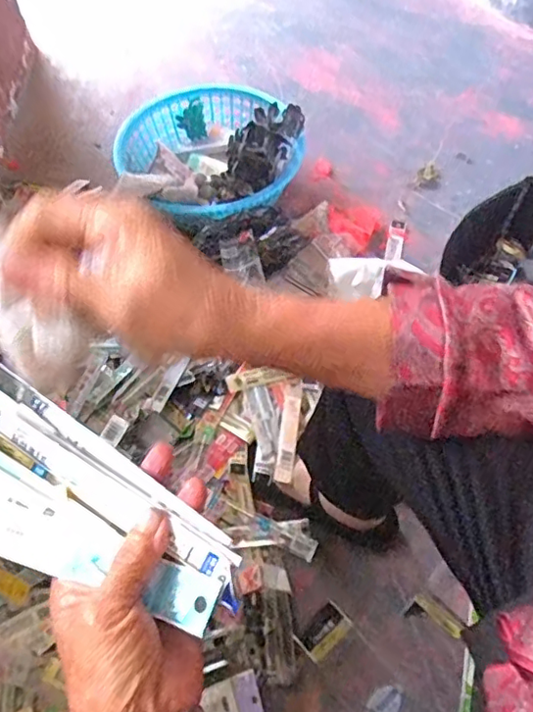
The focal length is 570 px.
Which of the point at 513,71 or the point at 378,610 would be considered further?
the point at 513,71

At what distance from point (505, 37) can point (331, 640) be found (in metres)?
1.294

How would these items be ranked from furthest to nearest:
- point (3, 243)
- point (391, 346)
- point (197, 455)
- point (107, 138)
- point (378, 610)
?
point (107, 138)
point (197, 455)
point (378, 610)
point (391, 346)
point (3, 243)

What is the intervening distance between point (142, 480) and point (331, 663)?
492 mm

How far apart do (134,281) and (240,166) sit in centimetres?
73.0

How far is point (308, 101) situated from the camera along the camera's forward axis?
3.833ft

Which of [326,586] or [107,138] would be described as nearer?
[326,586]

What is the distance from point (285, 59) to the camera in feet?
4.118

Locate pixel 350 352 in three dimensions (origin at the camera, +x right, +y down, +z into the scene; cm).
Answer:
(4.3, -0.2, 29.5)

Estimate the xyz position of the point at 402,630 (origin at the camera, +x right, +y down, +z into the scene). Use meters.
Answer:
(0.164, 0.332, 0.689)

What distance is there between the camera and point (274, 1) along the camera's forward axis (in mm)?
1370

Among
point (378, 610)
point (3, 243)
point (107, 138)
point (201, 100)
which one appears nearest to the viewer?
point (3, 243)

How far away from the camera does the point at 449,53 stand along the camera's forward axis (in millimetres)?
1231

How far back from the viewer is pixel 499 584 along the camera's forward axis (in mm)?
384

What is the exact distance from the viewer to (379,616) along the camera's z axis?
696 mm

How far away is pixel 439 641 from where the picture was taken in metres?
0.680

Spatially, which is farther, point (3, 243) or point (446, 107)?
point (446, 107)

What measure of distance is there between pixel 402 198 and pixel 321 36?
0.522 metres

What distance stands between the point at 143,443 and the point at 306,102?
2.579 feet

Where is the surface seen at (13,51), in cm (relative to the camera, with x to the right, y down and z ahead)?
(-54.6, -65.6, 122.5)

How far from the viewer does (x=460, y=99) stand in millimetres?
1171

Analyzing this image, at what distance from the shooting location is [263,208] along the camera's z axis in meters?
0.952

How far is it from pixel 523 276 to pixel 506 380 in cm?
63.7
